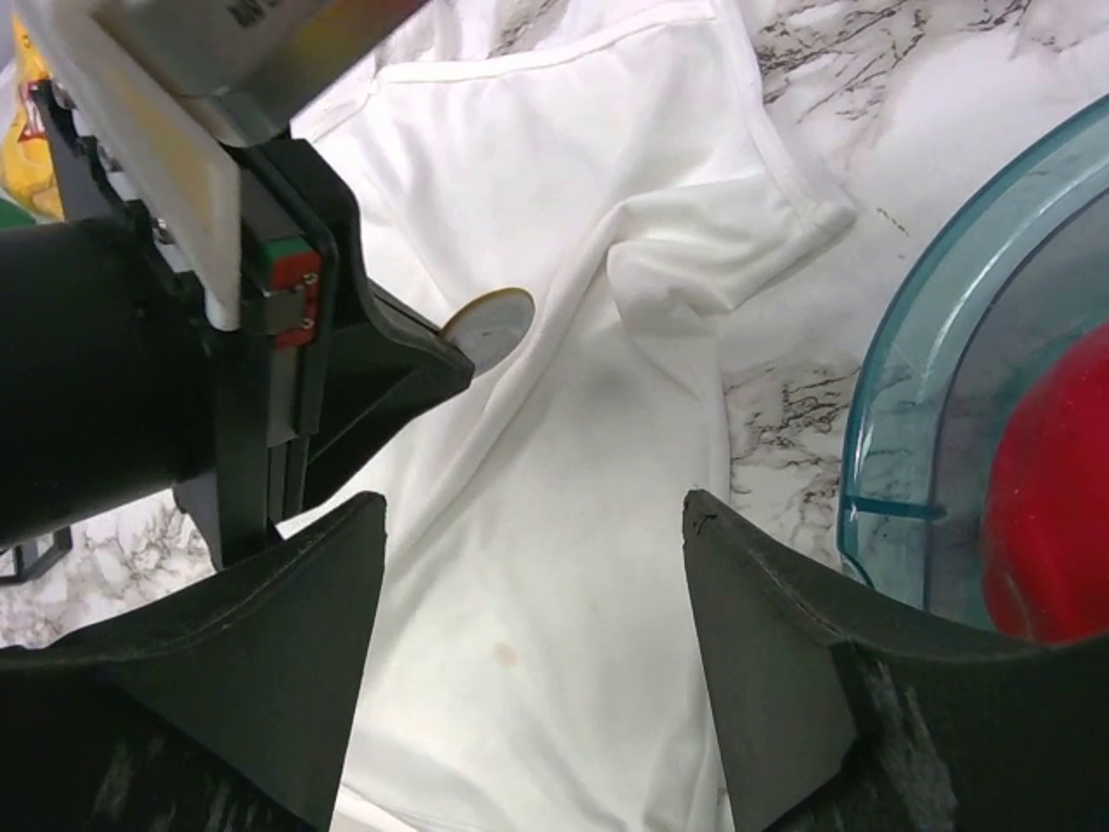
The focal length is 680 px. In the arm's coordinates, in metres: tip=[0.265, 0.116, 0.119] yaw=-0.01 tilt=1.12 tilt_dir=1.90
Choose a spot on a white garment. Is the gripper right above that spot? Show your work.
White garment: at (610, 174)
Going straight down, the gripper lands at: (714, 512)
Gap right in the picture ≈ -0.034 m
Gap up in the picture ≈ 0.132 m
Picture right, in the arm's axes = (cos(yaw), sin(yaw)) = (cos(-0.01), sin(-0.01)) = (1.000, -0.010)
Picture up, in the arm's axes = (-sin(yaw), cos(yaw)) = (0.010, 1.000)
Move = gap right × picture right + gap up × picture up = -0.034 × (1.000, -0.010) + 0.132 × (0.010, 1.000) = (-0.033, 0.132) m
Goal = tip + move = (0.265, 0.116) + (-0.033, 0.132) = (0.232, 0.248) m
Length of the move = √((-0.033)² + 0.132²) = 0.136 m
Lined up (within 0.02 m)? 0.136 ≥ 0.02, so no
